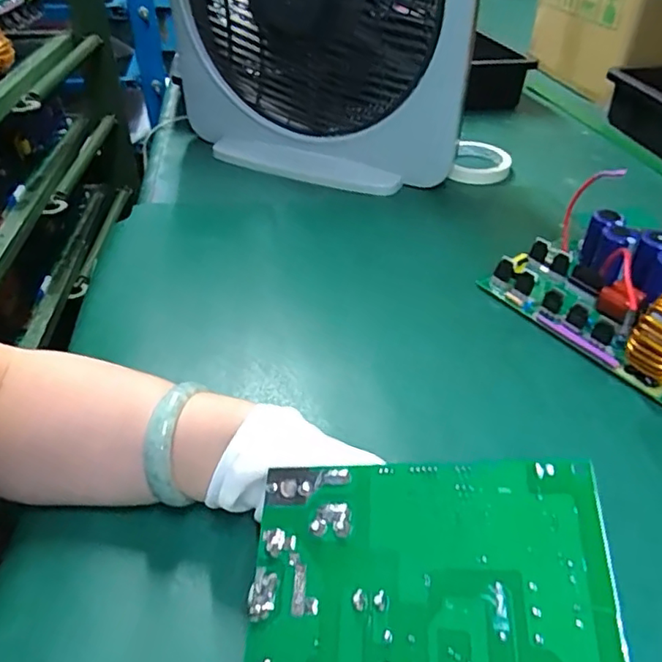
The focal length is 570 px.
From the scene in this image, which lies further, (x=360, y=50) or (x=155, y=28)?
(x=155, y=28)

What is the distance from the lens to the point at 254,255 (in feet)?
1.860

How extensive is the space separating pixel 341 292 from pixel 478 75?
1.619 ft

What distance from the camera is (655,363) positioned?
410mm

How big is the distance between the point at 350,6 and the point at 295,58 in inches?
3.62

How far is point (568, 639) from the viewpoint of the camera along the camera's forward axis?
0.205m

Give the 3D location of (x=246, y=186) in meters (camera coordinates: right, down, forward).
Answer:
(-0.101, -0.173, 0.658)

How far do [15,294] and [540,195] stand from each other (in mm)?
641

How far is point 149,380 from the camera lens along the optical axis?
348 mm

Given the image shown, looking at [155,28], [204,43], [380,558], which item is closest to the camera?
[380,558]

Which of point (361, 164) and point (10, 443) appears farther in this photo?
point (361, 164)

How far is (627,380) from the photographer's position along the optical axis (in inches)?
17.07

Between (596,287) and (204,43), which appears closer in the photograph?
(596,287)

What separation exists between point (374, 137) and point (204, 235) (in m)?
0.234

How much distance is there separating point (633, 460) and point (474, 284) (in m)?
0.200

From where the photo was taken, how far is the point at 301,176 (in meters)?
0.673

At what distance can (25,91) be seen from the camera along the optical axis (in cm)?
58.0

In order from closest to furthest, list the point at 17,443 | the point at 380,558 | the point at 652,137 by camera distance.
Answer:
the point at 380,558
the point at 17,443
the point at 652,137

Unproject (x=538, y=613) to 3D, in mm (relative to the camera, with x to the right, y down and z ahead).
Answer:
(74, 99, 211)

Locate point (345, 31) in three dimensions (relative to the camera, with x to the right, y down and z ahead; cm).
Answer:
(1.5, -30.3, 54.4)

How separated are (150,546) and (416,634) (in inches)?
6.91

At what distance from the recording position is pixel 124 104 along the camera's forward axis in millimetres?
846

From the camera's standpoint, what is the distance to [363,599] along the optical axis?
22.8 centimetres
